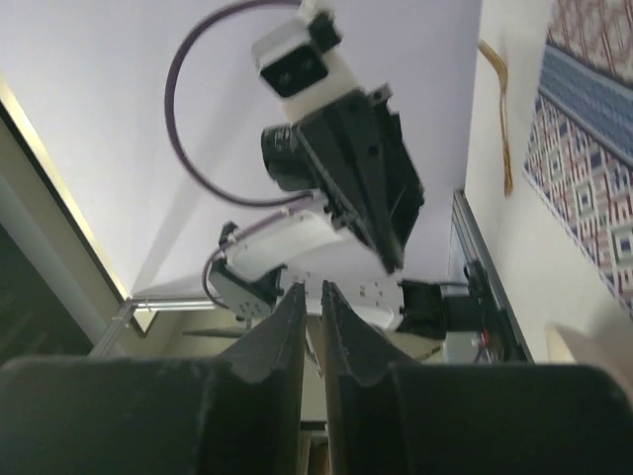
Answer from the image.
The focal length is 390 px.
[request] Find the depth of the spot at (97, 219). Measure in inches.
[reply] 38.8 in or so.
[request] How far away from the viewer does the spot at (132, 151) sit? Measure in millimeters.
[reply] Somewhere near 850 mm.
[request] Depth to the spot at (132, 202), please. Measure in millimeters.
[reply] Approximately 938 mm.
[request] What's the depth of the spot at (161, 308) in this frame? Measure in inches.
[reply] 44.6 in from the camera.
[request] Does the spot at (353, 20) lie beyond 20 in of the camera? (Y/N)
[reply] Y.
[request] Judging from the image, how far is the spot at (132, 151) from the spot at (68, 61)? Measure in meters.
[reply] About 0.198 m, straight-line.
